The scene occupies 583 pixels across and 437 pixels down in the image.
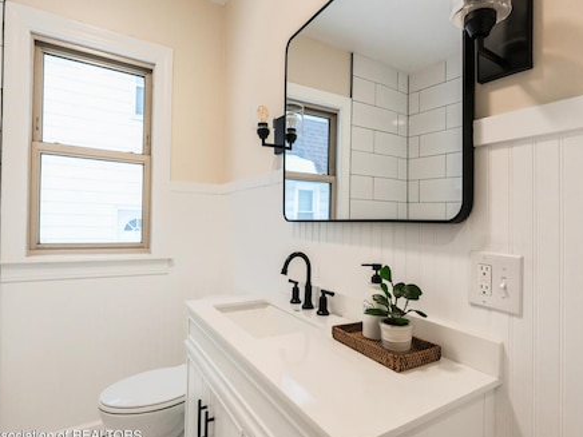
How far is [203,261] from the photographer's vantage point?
84.6 inches

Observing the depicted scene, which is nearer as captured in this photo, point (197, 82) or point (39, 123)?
point (39, 123)

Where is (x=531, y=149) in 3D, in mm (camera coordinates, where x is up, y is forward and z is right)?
(151, 751, 518)

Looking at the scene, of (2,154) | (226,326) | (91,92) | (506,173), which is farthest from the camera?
(91,92)

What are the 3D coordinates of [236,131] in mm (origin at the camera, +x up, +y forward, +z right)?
(531, 2037, -343)

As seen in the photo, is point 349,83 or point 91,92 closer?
point 349,83

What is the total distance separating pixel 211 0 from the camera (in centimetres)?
218

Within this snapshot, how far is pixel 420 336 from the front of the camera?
950 mm

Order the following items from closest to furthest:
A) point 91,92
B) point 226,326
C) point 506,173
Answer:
point 506,173 < point 226,326 < point 91,92

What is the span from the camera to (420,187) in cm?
95

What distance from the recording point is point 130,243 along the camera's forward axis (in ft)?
6.54

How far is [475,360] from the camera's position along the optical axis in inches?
32.6

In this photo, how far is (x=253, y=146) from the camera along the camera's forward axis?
6.05ft

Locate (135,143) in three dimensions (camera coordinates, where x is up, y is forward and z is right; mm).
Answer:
(459, 2017, -956)

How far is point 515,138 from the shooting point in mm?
774

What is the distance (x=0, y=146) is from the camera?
1.59 metres

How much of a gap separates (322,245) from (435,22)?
0.81m

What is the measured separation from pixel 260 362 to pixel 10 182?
5.32 feet

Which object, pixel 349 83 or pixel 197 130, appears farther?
pixel 197 130

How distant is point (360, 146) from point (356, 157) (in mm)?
38

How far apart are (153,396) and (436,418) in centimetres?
126

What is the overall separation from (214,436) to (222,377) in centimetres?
22

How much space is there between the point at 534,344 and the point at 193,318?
1.09 meters
